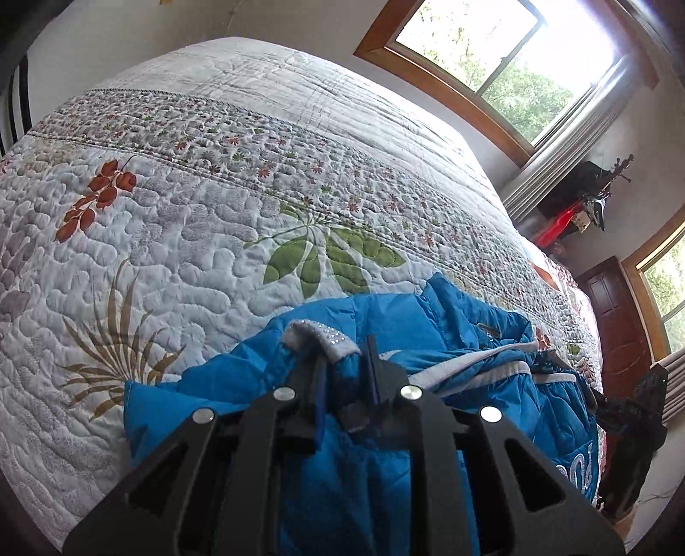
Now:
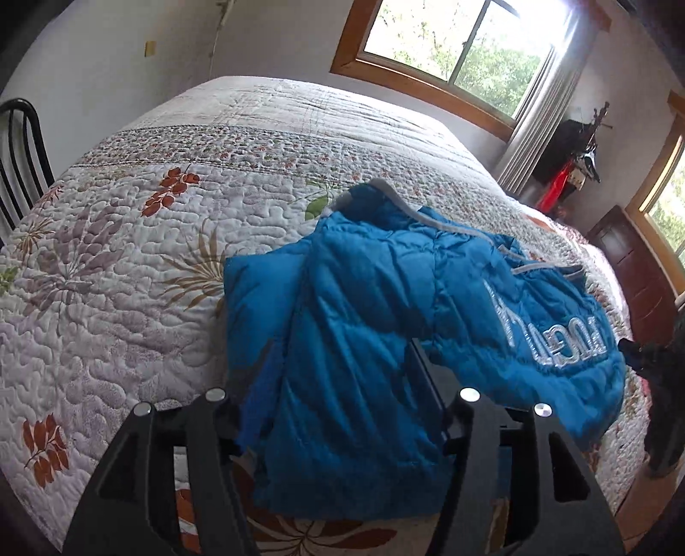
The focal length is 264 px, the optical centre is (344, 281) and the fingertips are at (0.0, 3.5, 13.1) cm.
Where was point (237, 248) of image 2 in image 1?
[157, 326]
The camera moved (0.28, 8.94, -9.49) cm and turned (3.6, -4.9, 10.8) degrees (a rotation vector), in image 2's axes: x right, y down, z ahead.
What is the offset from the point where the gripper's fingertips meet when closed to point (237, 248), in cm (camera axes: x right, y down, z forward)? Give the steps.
Same point in image 1: (157, 326)
Lens distortion: too large to triangulate
Depth ≈ 23.4 cm
Right of the camera ≈ -10.0 cm
Down from the camera ≈ -3.1 cm
Offset = (right, down, depth) - fingertips = (-10.0, -3.1, 23.4) - (0.0, 3.5, 13.1) = (-10.0, -6.6, 10.3) cm
Between the fingers? no
